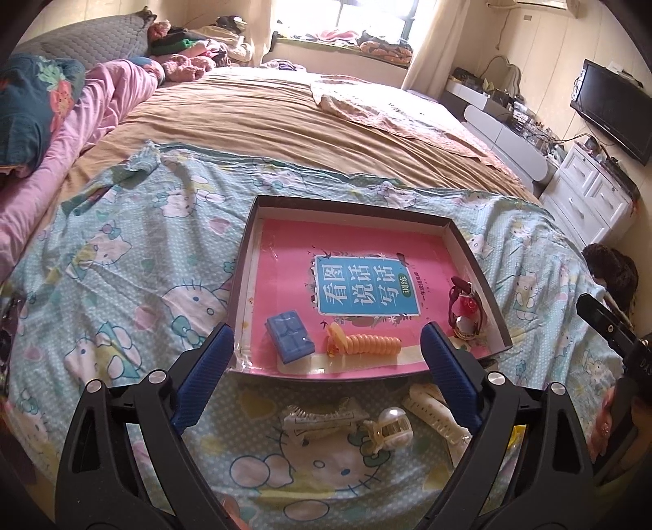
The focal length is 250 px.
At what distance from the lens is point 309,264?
298 mm

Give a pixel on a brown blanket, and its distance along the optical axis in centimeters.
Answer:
[265,118], 59.9 centimeters

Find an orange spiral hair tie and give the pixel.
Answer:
[365,345]

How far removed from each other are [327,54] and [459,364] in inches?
114.25

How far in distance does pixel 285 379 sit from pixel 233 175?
35.5 cm

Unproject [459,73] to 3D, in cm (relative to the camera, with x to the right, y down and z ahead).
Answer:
(150.7, -209.3, 193.3)

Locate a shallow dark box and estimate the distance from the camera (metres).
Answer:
(435, 261), 0.345 metres

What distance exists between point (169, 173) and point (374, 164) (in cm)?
42.3

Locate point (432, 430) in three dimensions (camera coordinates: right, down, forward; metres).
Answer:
(0.104, 0.164, 0.186)

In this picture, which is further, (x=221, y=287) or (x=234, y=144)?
(x=234, y=144)

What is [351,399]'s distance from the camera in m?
0.196

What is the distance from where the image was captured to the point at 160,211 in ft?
1.014

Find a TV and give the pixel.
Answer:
(611,106)

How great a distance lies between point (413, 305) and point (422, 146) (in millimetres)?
576

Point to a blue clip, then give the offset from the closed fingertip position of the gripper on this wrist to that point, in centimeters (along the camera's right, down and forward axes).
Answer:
(290, 336), offset (-3.0, 3.1, 7.8)

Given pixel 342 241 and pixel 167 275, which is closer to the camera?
pixel 167 275

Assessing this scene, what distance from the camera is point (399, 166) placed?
21.00 inches

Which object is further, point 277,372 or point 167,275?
point 167,275

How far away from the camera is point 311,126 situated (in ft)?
1.963

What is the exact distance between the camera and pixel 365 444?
17.5cm

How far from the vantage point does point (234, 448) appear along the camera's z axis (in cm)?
15.3

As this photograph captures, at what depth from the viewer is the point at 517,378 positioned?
22.9 cm

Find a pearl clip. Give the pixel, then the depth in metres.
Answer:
[391, 426], 0.160 metres
